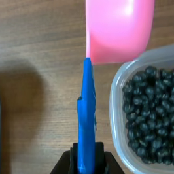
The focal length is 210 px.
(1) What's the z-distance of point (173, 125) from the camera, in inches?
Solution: approximately 8.2 inches
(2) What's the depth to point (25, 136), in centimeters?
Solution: approximately 29.6 centimeters
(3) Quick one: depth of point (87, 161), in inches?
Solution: approximately 3.0 inches
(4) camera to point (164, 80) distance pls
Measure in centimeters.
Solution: approximately 20.8 centimeters
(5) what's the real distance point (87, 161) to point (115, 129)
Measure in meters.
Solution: approximately 0.115 meters
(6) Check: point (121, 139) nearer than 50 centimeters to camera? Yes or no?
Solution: yes
